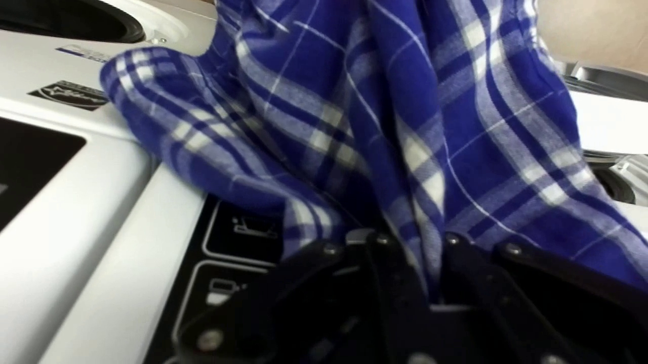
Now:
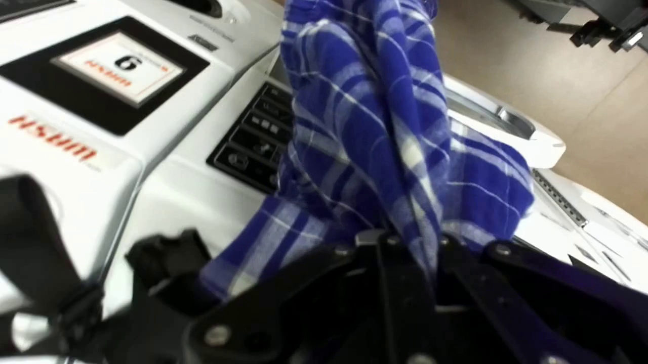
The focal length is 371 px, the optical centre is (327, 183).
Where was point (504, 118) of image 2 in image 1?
[581, 77]
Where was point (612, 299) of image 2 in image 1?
on the gripper
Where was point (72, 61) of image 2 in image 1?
out of view
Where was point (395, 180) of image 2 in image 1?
moved
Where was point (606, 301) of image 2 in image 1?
on the gripper
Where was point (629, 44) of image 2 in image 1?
out of view
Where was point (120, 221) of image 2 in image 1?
out of view
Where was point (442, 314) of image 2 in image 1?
on the gripper
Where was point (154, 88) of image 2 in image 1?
out of view
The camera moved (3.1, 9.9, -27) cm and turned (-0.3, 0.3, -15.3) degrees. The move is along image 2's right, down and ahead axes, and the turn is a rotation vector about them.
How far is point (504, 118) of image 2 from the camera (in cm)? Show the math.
Same point in image 1: (581, 77)
Lens distortion: small
With the camera's turn undone = (581, 77) rotated by (0.3, -0.3, 15.3) degrees = (598, 146)
Shift in x = 598 - 504 = 94 px
Pixels from centre = 598 - 327 = 271 px
Depth = (focal length · move right - pixels from centre · move ahead) / shift = (371 · 3.1 - 271 · (-27)) / 94 = (1150.1 - (-7317)) / 94 = 8467.1 / 94 = 90.1 cm
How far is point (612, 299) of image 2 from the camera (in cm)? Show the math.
Same point in image 1: it moves with the camera, so can't triangulate
Depth by eye ≈ 9.7 cm
